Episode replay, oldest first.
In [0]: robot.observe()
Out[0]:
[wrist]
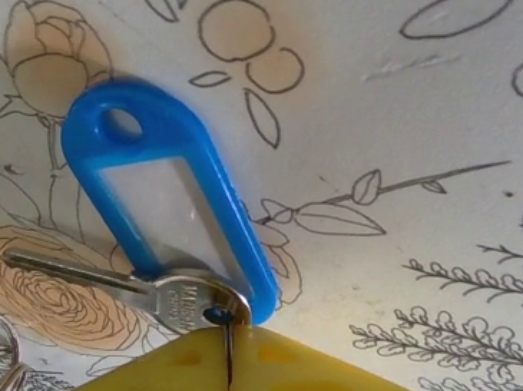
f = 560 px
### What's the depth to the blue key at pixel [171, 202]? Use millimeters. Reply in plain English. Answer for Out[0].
Looks like 82 millimeters.

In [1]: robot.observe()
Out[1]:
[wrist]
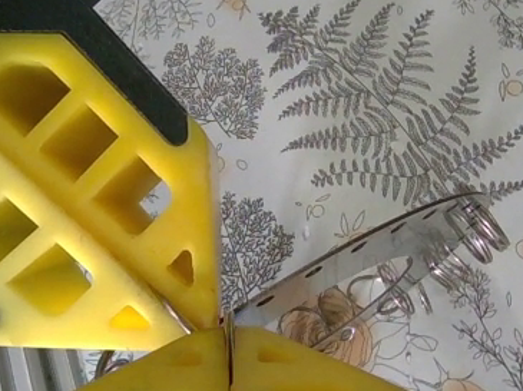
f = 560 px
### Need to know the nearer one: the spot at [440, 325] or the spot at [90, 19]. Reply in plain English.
The spot at [90, 19], I think.

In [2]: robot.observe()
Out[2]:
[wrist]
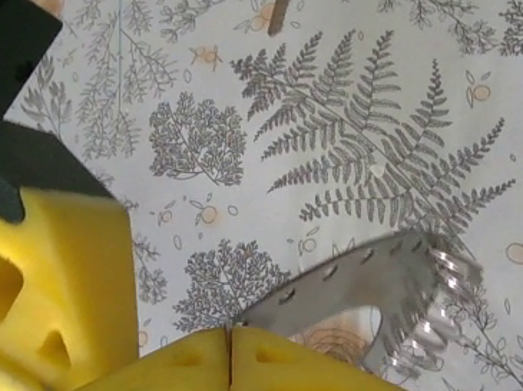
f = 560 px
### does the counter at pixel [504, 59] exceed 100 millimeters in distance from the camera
Yes.

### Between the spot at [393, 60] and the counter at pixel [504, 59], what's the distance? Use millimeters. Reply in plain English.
Roughly 50 millimeters in a straight line.

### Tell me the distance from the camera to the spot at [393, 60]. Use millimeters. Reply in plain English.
It's about 278 millimeters away.

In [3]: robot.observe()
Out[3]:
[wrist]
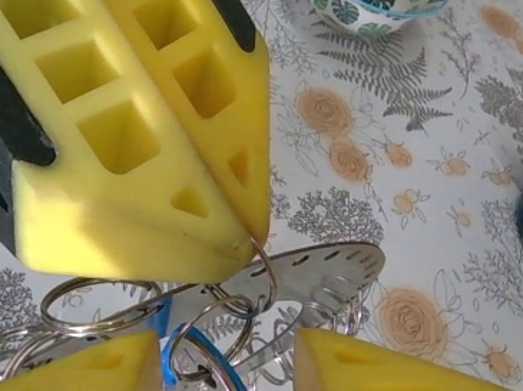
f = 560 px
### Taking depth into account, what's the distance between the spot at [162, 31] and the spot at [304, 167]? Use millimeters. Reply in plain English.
It comes to 262 millimeters.

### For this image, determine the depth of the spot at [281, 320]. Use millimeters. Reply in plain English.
It's roughly 288 millimeters from the lens.

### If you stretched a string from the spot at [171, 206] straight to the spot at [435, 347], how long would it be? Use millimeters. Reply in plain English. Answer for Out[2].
About 148 millimeters apart.

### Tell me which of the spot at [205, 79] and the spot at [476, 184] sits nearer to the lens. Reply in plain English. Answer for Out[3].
It's the spot at [205, 79].

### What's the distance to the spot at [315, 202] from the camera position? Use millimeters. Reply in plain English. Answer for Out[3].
About 342 millimeters from the camera.

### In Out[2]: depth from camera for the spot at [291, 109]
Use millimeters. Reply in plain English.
293 millimeters.

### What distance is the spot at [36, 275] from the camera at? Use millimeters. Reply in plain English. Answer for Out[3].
Roughly 266 millimeters from the viewpoint.

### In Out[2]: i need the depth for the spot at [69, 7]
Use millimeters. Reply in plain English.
Approximately 388 millimeters.

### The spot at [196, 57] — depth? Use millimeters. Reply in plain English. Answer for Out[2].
Approximately 328 millimeters.

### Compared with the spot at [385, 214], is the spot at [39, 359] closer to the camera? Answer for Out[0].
No.

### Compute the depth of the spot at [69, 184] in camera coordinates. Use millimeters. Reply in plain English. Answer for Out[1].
86 millimeters from the camera.

